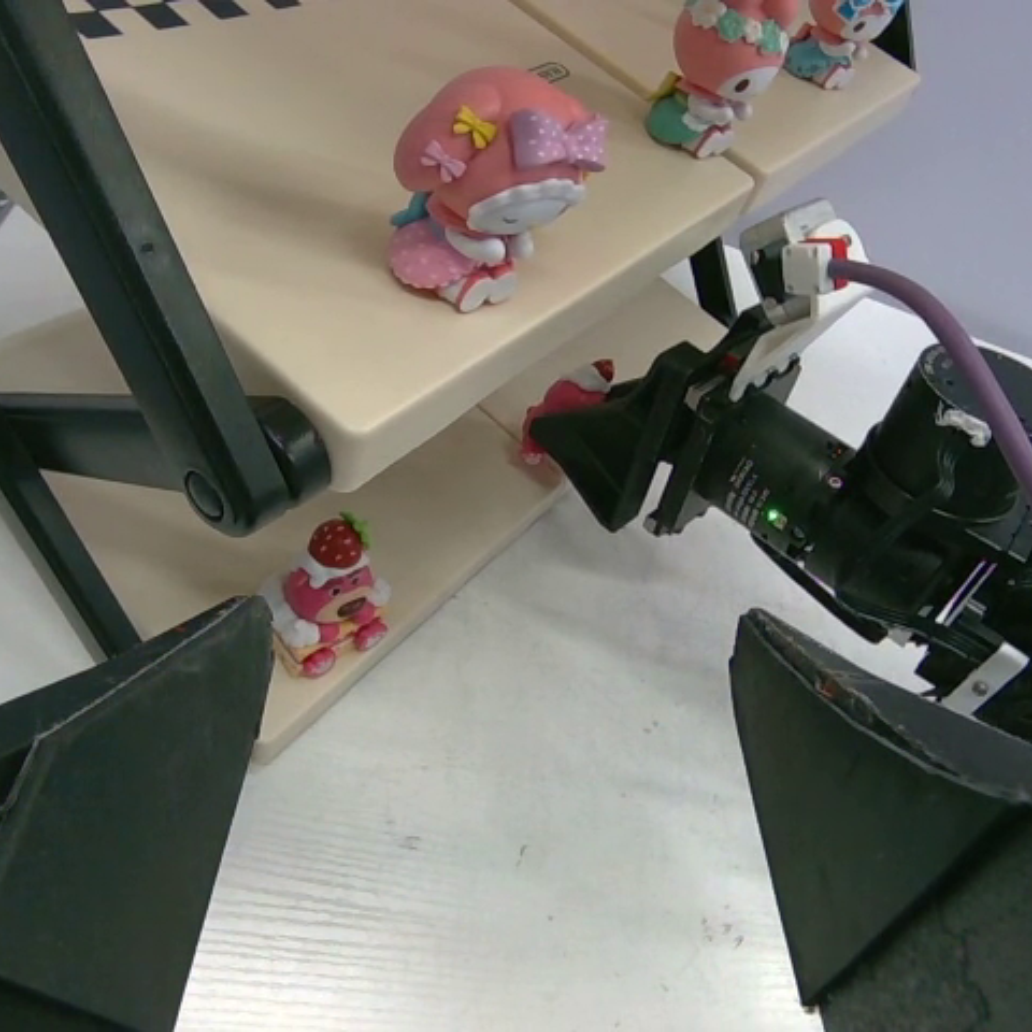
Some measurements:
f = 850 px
Operator: To slide the strawberry-topped bear at column 327, row 603 toward the pink toy at column 495, row 160, which way should I push it, left or right, from the camera's view?
Robot: right
Operator: From the camera's view, which side of the pink toy at column 495, row 160 faces away from the strawberry-topped bear at column 327, row 603, left or right, so a sideways reach there won't hit the strawberry-topped bear at column 327, row 603?
Robot: right
Operator: If someone wrongly assumed the pink toy at column 495, row 160 and the strawberry-topped bear at column 327, row 603 were equally far from the camera, would they overestimate or underestimate how big the pink toy at column 495, row 160 is compared with the strawberry-topped bear at column 327, row 603?
Robot: overestimate
Operator: If a depth image from this camera shows near things brighter, would the pink toy at column 495, row 160 appear darker than the strawberry-topped bear at column 327, row 603?
Robot: no
